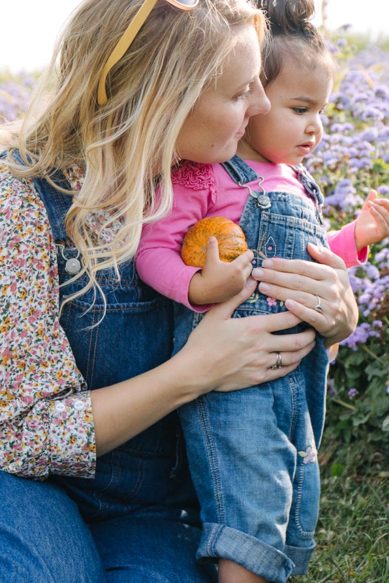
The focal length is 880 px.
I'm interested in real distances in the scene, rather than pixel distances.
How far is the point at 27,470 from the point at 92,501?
10.6 inches

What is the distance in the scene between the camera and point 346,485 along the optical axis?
9.60 feet

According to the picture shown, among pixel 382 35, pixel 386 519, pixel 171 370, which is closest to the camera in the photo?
pixel 171 370

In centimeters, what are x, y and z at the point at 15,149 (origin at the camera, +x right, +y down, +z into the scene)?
(-44, -35, 221)

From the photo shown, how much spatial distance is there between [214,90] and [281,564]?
1.14 meters

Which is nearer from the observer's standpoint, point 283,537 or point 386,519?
point 283,537

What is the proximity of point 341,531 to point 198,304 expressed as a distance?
0.99 m

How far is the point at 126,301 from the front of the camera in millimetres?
2181

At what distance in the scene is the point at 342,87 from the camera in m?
4.16

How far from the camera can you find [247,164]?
234 cm

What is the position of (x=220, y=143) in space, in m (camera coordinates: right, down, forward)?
(0.06, -0.36, 2.12)

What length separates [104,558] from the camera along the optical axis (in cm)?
221

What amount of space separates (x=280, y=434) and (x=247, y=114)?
31.3 inches

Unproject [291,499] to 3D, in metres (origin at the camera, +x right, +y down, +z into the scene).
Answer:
(0.24, 0.51, 2.23)

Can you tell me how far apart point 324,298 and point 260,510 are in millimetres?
539

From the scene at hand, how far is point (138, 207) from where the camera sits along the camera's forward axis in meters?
2.01

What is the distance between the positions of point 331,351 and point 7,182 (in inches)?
41.3

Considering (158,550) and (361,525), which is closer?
(158,550)

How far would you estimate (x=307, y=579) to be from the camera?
98.9 inches

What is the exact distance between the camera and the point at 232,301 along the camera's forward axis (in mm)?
2169

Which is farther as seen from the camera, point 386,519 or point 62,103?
point 386,519

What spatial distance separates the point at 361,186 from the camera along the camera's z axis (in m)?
3.48

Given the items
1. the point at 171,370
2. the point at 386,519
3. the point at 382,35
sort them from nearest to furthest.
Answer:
the point at 171,370
the point at 386,519
the point at 382,35
